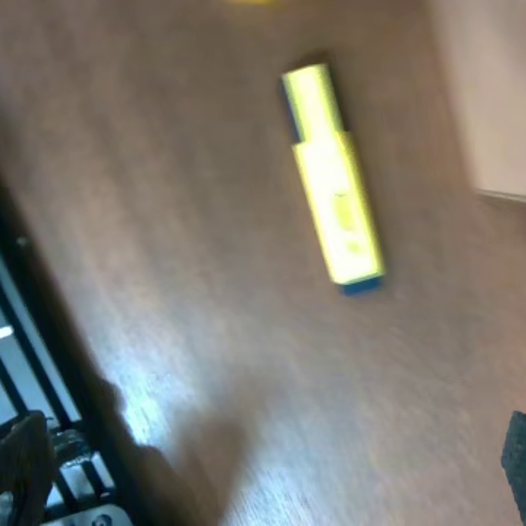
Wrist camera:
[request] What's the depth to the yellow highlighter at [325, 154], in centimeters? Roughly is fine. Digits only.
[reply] 24
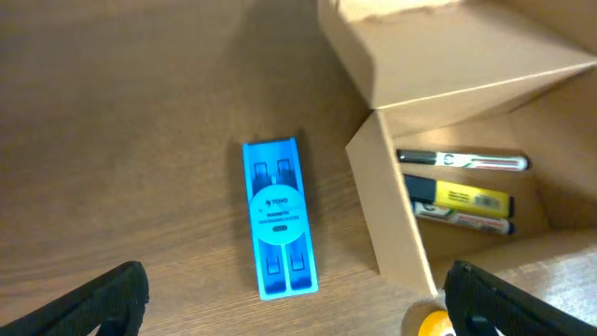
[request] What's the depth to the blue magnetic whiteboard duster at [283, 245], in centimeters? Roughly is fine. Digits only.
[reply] 27
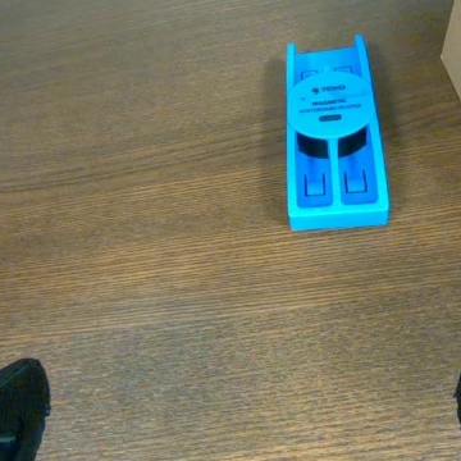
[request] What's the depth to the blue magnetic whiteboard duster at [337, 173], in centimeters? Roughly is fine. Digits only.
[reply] 22
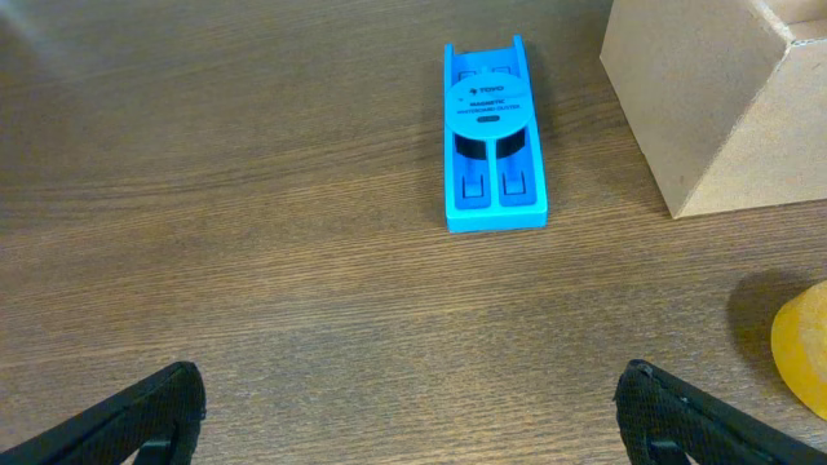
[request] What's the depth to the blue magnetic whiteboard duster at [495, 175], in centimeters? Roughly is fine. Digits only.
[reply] 22
